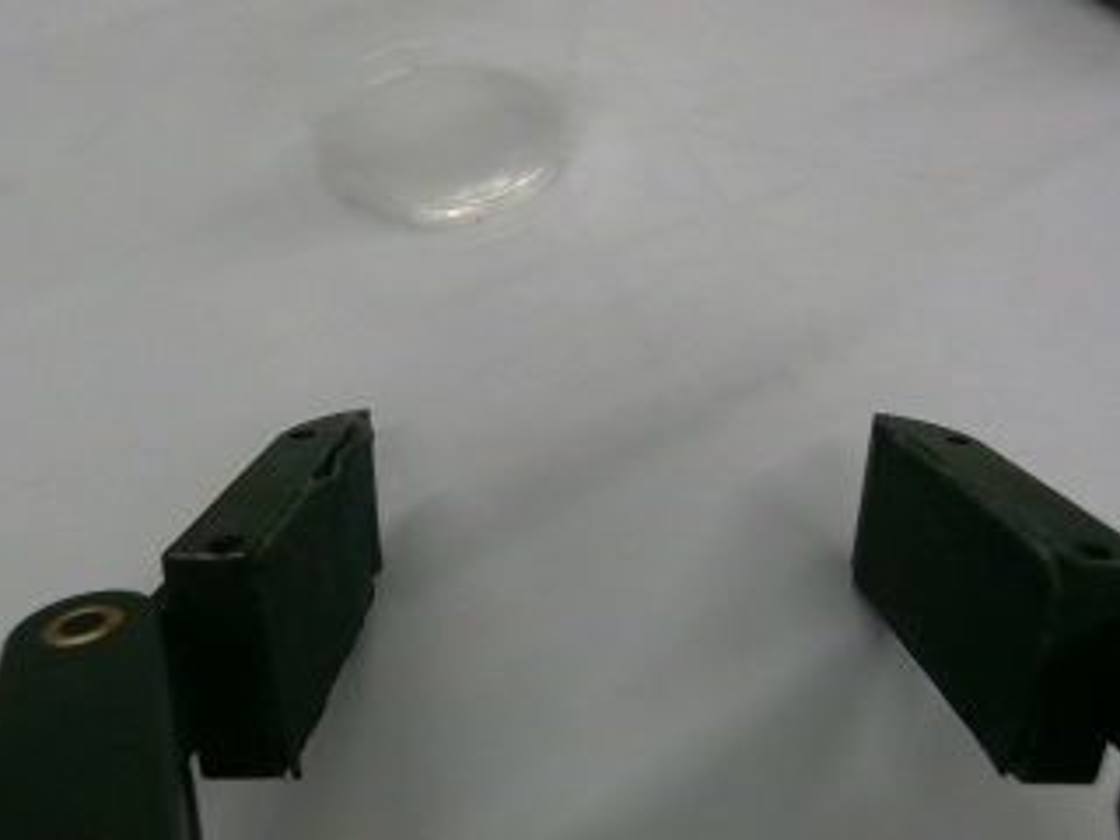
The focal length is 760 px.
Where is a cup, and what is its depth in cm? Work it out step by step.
Position in the image: (442, 145)
Edge pixels: (316, 145), (568, 145)
Size in the image = 568 − 316 = 252 px
True size ≈ 5.1 cm
Distance from the camera = focal length × true size / size in the image = 760 × 5.1 / 252 = 15.4 cm
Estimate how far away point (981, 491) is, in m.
0.069
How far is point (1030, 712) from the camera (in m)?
0.062
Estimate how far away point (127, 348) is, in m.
0.128
